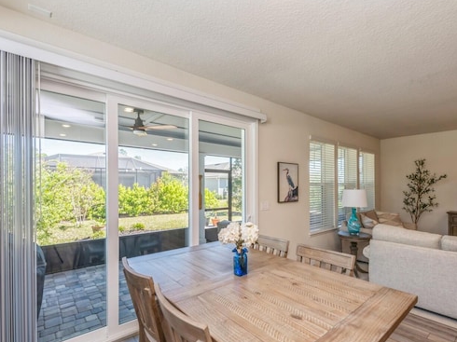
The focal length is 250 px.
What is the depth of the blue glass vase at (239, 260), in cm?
164.2
